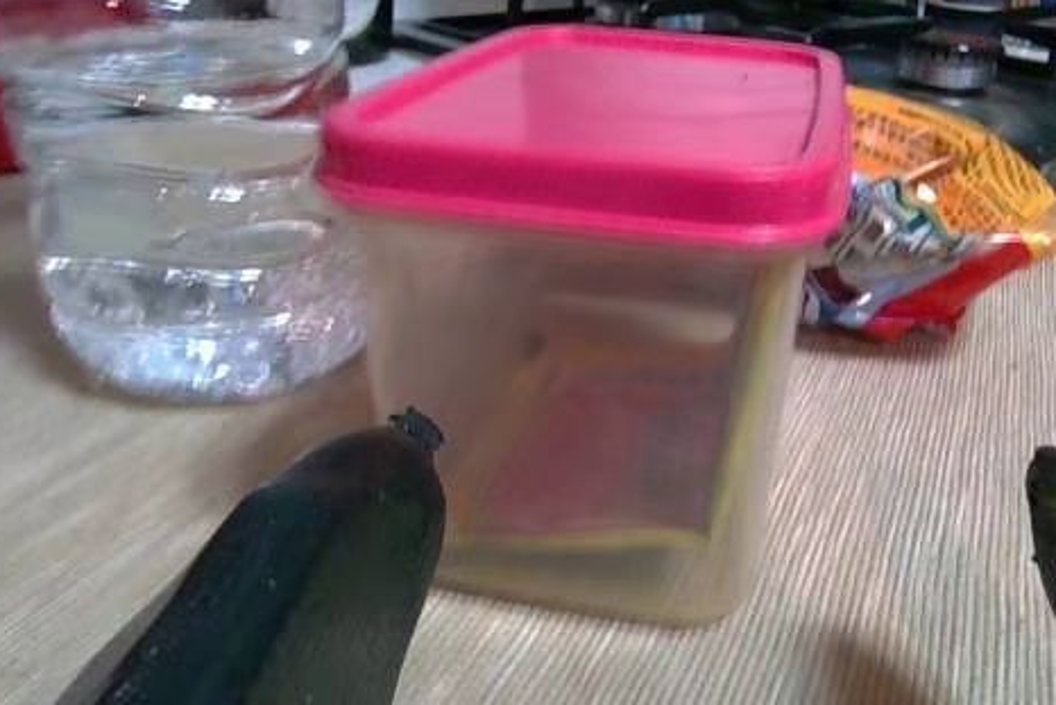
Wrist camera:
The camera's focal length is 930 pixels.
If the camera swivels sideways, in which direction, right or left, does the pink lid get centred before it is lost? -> right
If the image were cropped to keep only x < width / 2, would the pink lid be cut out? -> yes
